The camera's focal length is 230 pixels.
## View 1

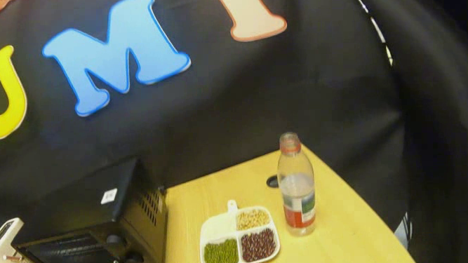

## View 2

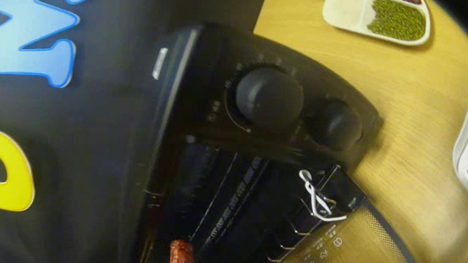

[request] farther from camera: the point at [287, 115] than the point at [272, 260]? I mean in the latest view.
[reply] no
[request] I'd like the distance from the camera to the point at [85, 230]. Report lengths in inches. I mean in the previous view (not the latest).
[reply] 10.8 inches
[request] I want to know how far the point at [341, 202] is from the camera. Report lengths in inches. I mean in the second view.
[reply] 6.5 inches
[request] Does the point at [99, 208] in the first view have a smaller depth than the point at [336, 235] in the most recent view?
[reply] no
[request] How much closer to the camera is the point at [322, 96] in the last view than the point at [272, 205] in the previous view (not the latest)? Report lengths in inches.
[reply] 13.1 inches
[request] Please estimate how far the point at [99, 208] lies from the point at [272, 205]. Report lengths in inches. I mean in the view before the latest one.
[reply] 14.3 inches
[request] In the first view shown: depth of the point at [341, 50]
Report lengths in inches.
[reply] 21.9 inches
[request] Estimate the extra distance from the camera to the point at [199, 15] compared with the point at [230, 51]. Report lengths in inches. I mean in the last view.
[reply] 10.1 inches
